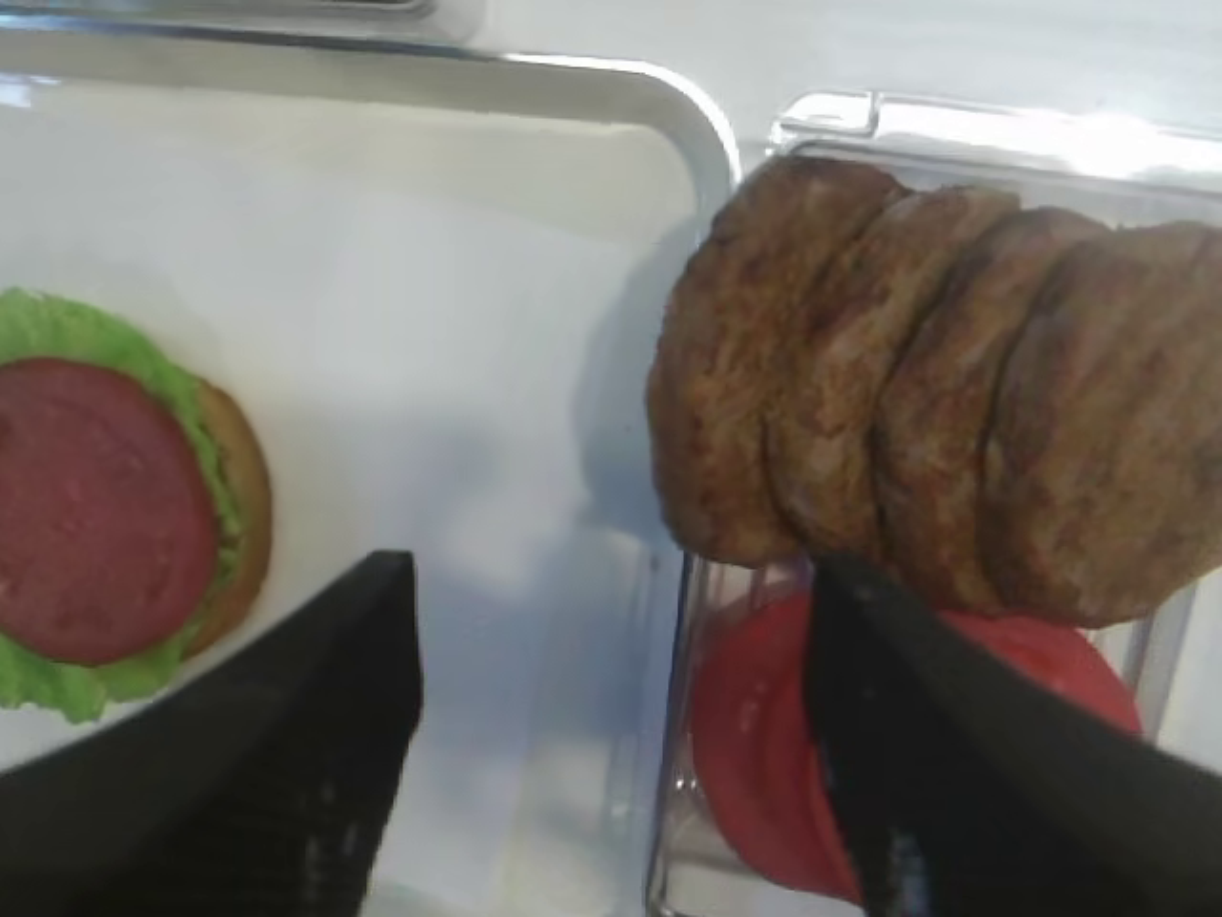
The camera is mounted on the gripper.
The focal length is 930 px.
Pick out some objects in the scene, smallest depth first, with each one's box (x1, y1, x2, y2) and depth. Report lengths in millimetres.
brown burger patty: [647, 157, 901, 565], 173 mm
brown burger patty: [873, 208, 1106, 611], 184 mm
brown burger patty: [766, 187, 1018, 560], 185 mm
brown burger patty: [981, 224, 1222, 627], 191 mm
red tomato slice: [939, 611, 1142, 734], 228 mm
red tomato slice: [762, 657, 859, 900], 229 mm
red tomato slice: [689, 594, 821, 888], 235 mm
green lettuce leaf: [0, 290, 242, 722], 255 mm
silver metal tray: [0, 19, 737, 917], 259 mm

